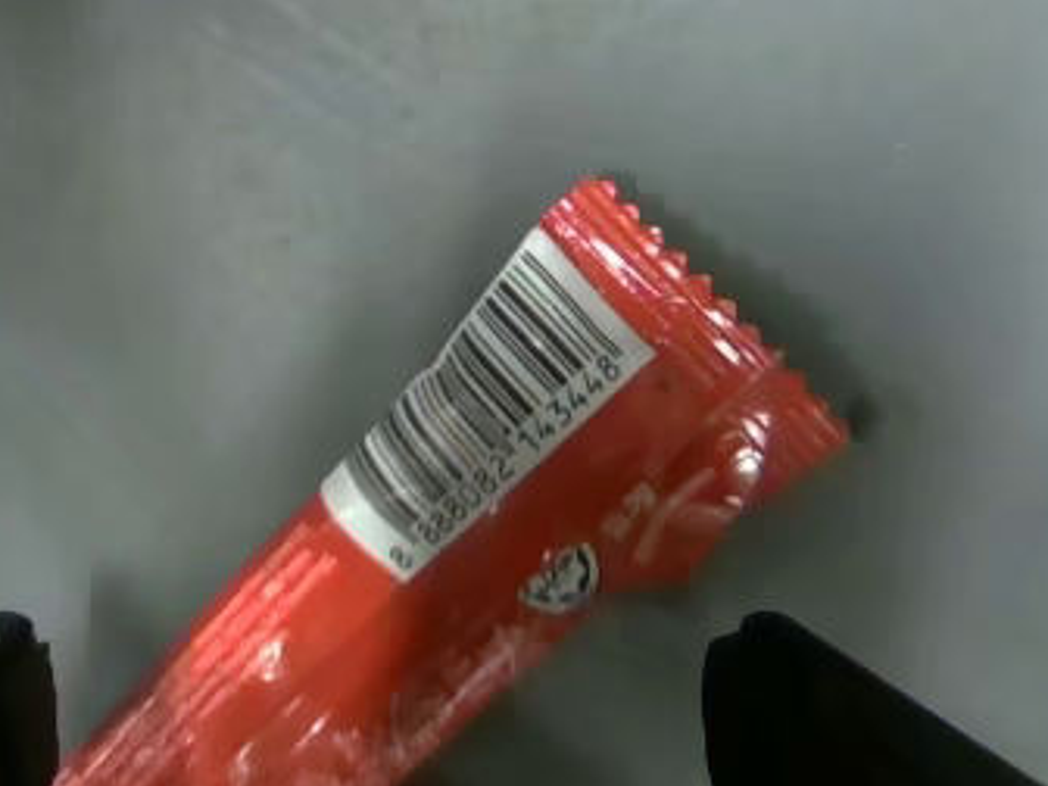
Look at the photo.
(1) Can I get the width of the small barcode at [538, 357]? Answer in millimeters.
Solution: 13 mm
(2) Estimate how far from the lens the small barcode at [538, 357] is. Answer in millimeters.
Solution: 92 mm
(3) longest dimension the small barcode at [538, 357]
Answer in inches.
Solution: 1.3 in
